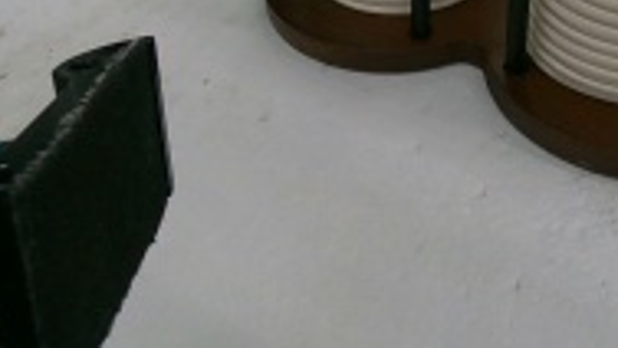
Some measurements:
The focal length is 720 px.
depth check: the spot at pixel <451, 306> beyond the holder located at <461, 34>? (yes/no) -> No.
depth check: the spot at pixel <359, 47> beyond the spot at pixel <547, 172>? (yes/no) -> Yes.
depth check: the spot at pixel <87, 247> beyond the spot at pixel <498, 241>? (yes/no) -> No.
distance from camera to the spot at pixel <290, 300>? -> 0.198 m.
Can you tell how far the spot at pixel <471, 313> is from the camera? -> 0.188 m.
